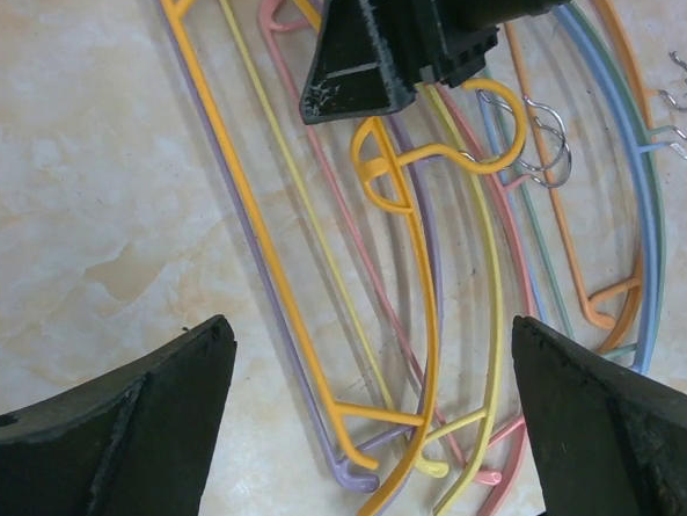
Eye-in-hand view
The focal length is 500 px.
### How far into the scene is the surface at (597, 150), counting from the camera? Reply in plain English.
The surface at (597, 150) sits 40 centimeters from the camera.

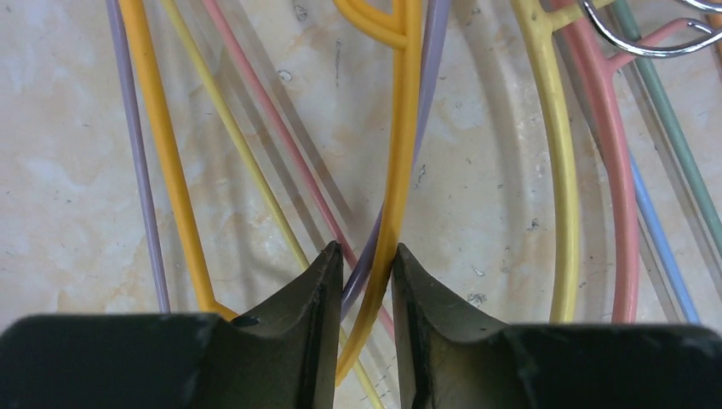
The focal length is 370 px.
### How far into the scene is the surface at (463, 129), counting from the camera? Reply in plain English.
The surface at (463, 129) sits 15 centimeters from the camera.

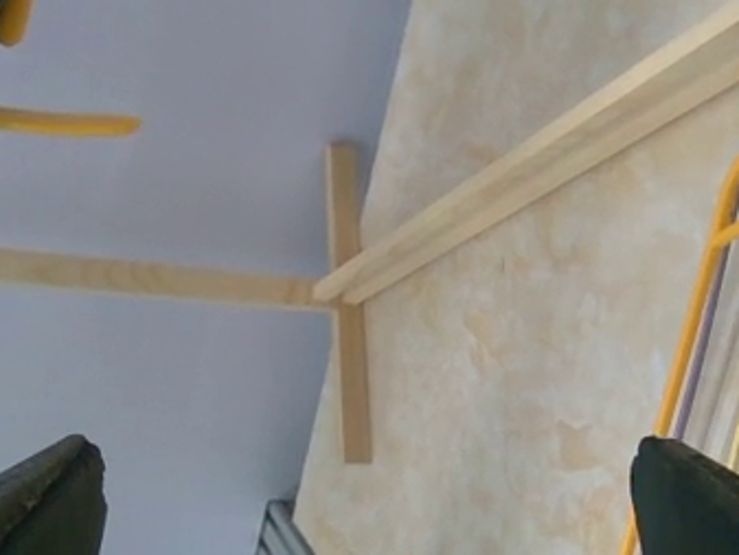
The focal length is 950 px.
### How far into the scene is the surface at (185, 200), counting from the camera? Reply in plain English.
The surface at (185, 200) sits 79 centimeters from the camera.

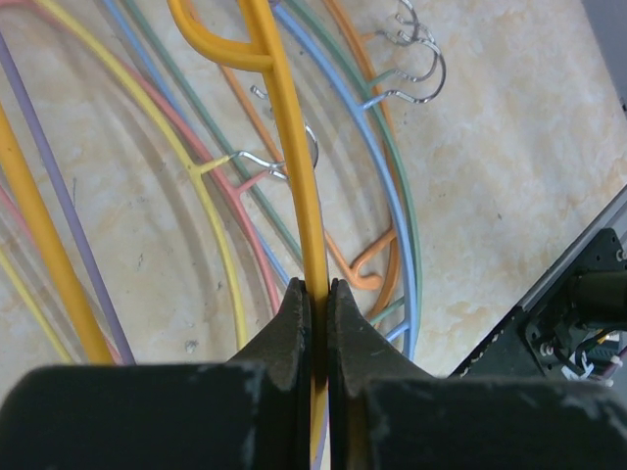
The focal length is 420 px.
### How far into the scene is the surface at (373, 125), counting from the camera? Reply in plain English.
The surface at (373, 125) sits 36 centimeters from the camera.

